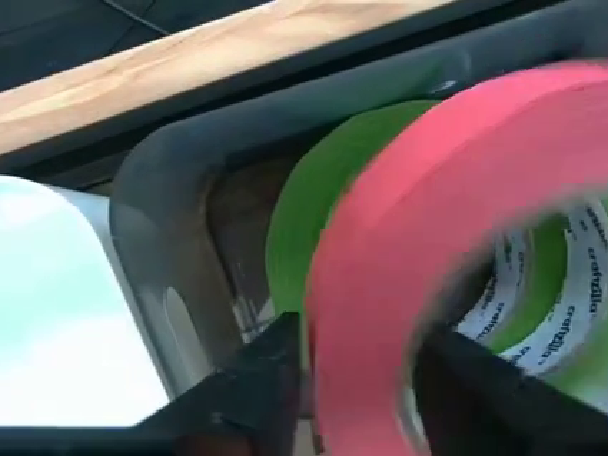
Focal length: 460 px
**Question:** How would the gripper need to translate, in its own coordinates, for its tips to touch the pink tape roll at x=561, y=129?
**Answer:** 3.5cm right, 4.9cm up, 0.9cm back.

